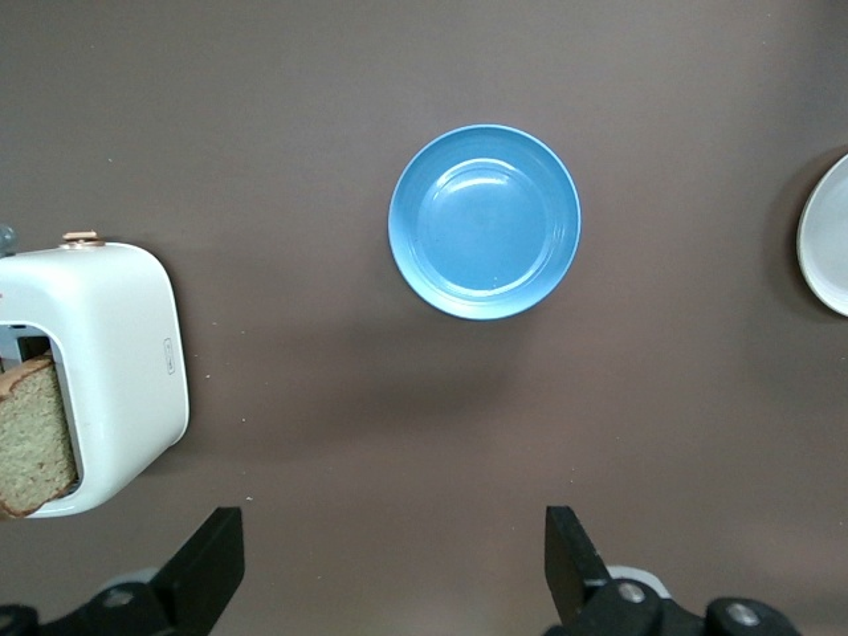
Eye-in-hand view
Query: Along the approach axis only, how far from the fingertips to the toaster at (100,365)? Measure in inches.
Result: 10.2 inches along the approach axis.
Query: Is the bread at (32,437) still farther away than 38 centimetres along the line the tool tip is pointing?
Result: no
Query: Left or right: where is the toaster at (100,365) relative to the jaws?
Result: From what I can see, left.
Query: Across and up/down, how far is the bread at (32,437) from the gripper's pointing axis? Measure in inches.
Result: Move 11.7 inches left and 1.8 inches down.
